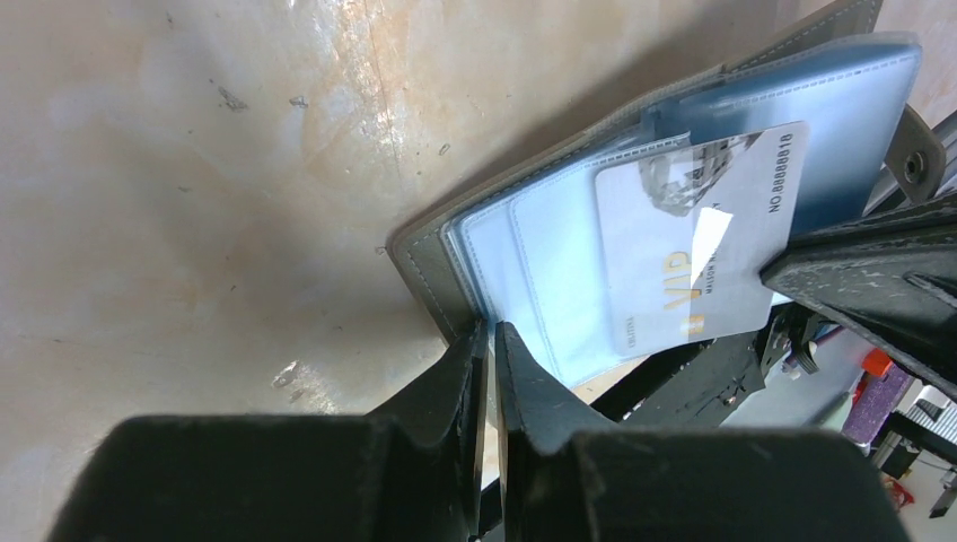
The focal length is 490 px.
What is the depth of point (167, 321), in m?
0.097
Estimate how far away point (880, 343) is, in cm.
15.3
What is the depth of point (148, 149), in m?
0.082
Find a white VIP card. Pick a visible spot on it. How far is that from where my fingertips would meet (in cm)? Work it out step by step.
Where the fingertips would meet: pixel (486, 334), depth: about 14.9 cm
White VIP card: pixel (695, 203), depth: about 13.6 cm
Forward = object depth - fingertip depth = 13.6 - 14.9 = -1.3 cm
Right of the fingertips: about 5.8 cm
Down from the fingertips: about -3.8 cm
Total distance = sqrt(forward^2 + right^2 + down^2) = sqrt((-1.3)^2 + 5.8^2 + (-3.8)^2) = 7.1 cm
